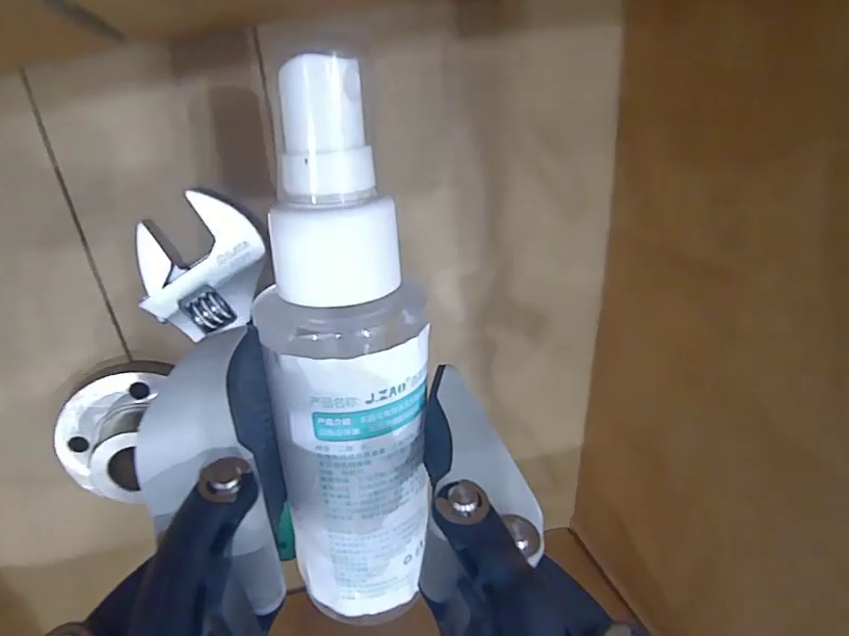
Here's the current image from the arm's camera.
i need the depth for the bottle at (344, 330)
10.2 centimetres.
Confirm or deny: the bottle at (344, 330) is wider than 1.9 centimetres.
Yep.
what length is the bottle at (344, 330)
13.4 centimetres.
